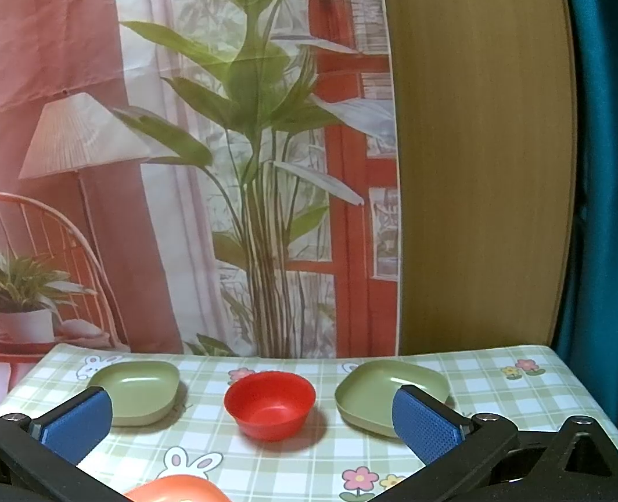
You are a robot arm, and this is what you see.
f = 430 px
Prompt: how far away is the point at (402,228) from the camera in this shot
No need to be exact.
Response: Somewhere near 67 centimetres.

Prompt: How far is the point at (252,254) from me, looking through this camera? No need to be exact.
Response: Depth: 69 centimetres.

Prompt: camera to the point at (41,328) longer than camera to the point at (74,102)?
Response: yep

Prompt: Work out how far the point at (201,258) is from the camera's viewpoint. No need to be exact.
Response: Somewhere near 69 centimetres.

Prompt: Is the point at (223,456) at less than 20 centimetres from the camera?
Response: nope

Prompt: Could you tell me how far apart the point at (252,254) and the point at (223,456) really are? No need to be exact.
Response: My estimate is 32 centimetres.

Prompt: Say how far the point at (74,102) is from the point at (201,258). No need to be exact.
Response: Roughly 33 centimetres.

Prompt: Depth to the point at (507,401), please. No need to be exact.
Response: The camera is 55 centimetres from the point at (507,401).

